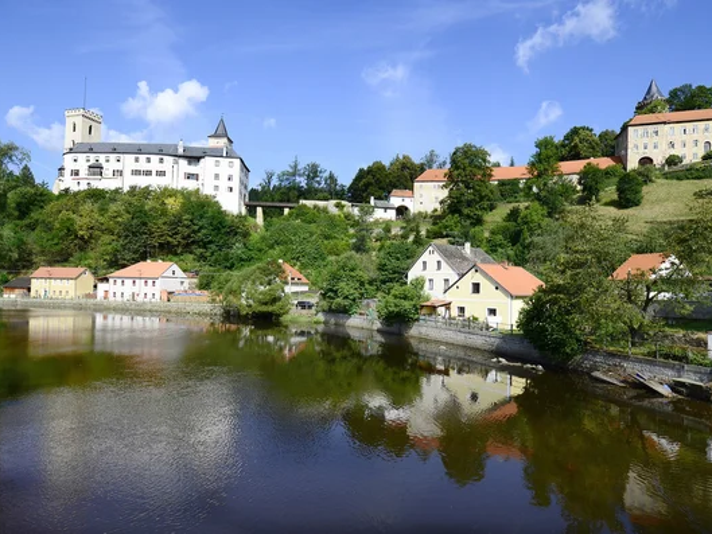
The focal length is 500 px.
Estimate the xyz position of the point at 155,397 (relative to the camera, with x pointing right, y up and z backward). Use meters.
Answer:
(-8.31, -5.42, -21.04)

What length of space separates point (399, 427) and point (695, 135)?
79174mm

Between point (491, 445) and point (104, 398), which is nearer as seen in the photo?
point (491, 445)

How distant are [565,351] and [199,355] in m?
20.9

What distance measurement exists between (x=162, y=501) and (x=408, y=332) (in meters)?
28.9

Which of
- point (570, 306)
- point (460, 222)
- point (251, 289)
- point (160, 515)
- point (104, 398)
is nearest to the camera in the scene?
point (160, 515)

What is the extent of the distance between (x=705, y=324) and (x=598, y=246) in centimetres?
1074

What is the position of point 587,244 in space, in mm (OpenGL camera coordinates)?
(11002, 1084, -23611)

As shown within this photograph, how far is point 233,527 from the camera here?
10.8 m

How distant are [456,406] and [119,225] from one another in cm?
6305

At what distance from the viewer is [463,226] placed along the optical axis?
65379 mm

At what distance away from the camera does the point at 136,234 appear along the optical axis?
67.8 metres

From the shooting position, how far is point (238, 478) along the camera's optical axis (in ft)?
43.9

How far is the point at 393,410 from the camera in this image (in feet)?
65.7

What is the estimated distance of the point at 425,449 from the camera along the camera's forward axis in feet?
51.4

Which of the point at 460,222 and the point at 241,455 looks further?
the point at 460,222

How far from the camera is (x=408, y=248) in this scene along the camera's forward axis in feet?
163

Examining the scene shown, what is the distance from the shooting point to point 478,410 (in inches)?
791

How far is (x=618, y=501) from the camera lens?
12.4 meters

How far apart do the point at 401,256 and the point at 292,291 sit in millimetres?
14207

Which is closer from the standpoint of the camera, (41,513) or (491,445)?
(41,513)

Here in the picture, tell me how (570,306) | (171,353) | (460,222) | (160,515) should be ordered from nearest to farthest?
(160,515)
(570,306)
(171,353)
(460,222)

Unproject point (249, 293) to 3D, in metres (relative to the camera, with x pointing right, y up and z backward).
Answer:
(-10.09, -2.57, -48.03)
